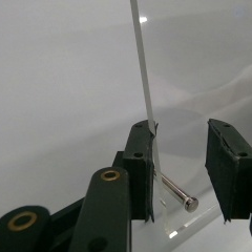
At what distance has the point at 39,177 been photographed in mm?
150

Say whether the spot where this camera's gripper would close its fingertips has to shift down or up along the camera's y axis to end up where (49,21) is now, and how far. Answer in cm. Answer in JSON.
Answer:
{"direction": "up", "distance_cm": 12.0}

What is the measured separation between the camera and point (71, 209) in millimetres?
70

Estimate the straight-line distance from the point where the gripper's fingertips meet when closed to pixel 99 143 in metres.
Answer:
0.072

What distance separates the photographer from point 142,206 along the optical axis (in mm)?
80

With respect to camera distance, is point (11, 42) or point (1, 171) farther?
point (11, 42)

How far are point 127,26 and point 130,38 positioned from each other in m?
0.023

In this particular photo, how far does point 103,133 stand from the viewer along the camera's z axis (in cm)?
17.4

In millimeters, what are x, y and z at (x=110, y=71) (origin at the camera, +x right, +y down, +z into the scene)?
(-13, -52, 218)

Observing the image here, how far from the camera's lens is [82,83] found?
204 mm

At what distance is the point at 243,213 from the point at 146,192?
0.114 ft

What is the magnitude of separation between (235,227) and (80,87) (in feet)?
0.519

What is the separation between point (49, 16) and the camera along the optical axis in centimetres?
26.4

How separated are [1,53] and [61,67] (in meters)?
0.054

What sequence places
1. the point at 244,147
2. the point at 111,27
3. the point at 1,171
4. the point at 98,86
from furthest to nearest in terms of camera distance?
the point at 111,27 > the point at 98,86 > the point at 1,171 > the point at 244,147

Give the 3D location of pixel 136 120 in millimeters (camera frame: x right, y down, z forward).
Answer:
(9, -5, 184)

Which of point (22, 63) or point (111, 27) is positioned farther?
point (111, 27)

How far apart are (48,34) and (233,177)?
0.233m

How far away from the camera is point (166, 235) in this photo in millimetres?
126

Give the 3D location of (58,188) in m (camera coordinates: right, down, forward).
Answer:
(-0.041, 0.038, 0.146)

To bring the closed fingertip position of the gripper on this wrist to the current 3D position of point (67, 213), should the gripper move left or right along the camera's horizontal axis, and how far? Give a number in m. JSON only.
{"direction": "left", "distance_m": 0.042}

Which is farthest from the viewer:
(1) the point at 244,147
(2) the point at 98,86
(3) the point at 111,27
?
(3) the point at 111,27

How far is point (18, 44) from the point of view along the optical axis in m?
0.229

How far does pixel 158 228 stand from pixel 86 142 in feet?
0.251

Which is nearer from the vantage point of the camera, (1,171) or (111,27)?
(1,171)

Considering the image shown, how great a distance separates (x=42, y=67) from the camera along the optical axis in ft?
0.694

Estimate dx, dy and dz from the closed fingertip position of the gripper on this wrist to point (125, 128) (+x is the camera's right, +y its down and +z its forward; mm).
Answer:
(-25, -6, 68)
